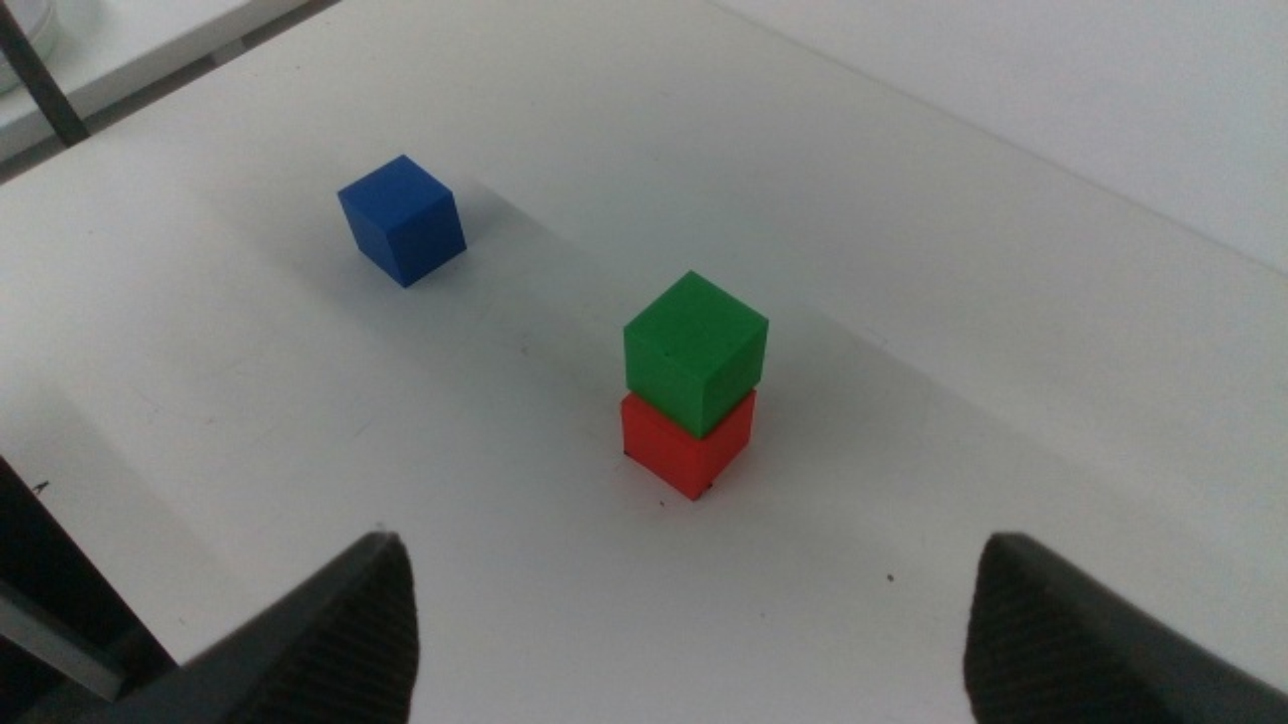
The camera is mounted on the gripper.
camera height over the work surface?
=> 42.4 cm
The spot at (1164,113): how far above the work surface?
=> 7.0 cm
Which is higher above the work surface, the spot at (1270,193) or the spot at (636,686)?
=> the spot at (1270,193)
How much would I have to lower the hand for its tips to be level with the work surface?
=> 31.0 cm
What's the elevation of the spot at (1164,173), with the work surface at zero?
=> 3.1 cm
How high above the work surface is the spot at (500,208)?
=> 0.0 cm
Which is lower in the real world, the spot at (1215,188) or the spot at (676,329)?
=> the spot at (1215,188)
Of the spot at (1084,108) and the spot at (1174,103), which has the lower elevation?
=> the spot at (1084,108)
